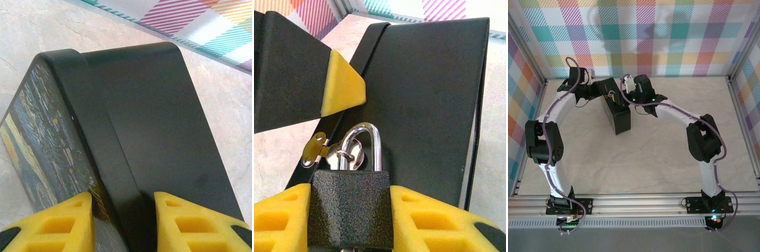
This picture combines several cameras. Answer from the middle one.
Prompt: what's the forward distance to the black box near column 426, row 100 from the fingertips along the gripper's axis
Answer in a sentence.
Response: Counting only the direction the gripper points, the black box near column 426, row 100 is ahead of the jaw tips by 4.8 cm.

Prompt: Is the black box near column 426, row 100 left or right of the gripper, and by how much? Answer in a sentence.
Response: The horizontal offset in the image from the tool tip to the black box near column 426, row 100 is 4.2 cm right.

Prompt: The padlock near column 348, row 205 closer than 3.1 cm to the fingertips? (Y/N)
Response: Y

